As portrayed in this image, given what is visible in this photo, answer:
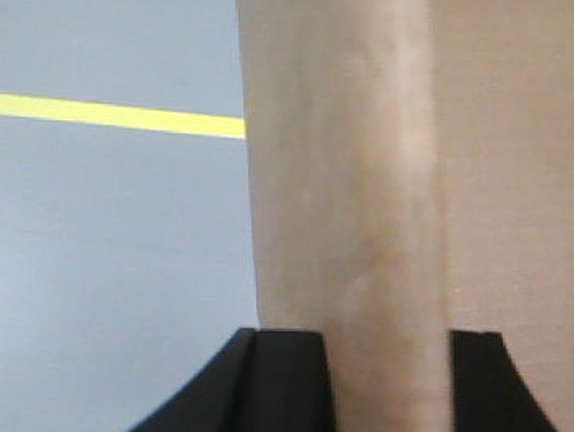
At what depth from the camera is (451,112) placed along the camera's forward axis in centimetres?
32.9

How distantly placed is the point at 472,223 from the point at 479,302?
32 mm

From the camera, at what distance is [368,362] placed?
9.2 centimetres

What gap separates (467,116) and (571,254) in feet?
0.236

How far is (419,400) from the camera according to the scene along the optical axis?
0.275 feet

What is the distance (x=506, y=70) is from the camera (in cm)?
33.5

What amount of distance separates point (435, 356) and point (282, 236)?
6.0 cm

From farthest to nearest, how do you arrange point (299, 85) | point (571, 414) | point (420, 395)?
point (571, 414), point (299, 85), point (420, 395)

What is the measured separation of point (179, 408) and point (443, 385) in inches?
1.17

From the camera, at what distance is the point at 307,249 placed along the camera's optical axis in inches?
4.67

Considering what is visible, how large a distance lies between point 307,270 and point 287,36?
0.124ft

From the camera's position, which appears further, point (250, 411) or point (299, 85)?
point (299, 85)

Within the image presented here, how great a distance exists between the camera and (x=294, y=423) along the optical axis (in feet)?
0.298

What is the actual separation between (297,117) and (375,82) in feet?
0.110

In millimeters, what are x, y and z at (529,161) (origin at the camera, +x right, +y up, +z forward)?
(102, 23, 331)

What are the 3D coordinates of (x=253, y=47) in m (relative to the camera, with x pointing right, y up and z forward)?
(-0.007, 0.036, 0.170)

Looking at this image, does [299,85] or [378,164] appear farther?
[299,85]

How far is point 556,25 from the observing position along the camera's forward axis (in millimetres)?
341

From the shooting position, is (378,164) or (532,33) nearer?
(378,164)

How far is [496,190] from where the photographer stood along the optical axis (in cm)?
32.6

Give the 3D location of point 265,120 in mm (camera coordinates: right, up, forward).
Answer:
(-4, 18, 151)

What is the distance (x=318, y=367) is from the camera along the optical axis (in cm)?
10.2

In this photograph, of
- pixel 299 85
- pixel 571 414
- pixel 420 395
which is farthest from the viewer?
pixel 571 414
